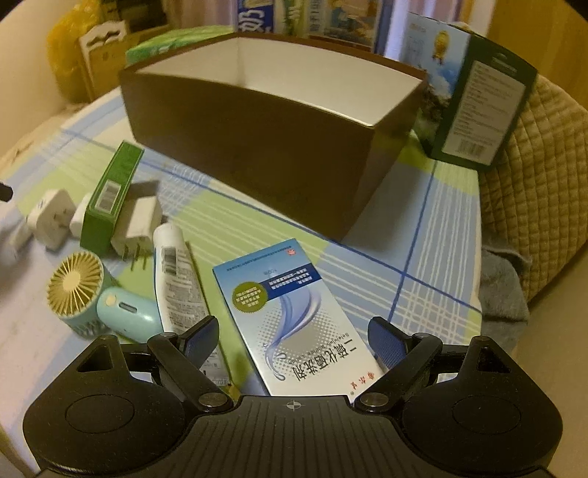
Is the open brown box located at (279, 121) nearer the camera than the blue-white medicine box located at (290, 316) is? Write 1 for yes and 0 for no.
0
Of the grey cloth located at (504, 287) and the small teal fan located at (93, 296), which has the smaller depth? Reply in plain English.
The small teal fan is the nearer one.
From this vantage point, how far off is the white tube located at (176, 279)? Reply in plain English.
190 mm, roughly.
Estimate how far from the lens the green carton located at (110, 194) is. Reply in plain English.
It's 202 mm away.
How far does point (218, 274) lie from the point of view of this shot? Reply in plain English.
It's roughly 178 mm from the lens.
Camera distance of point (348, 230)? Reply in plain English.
I'd estimate 248 mm.
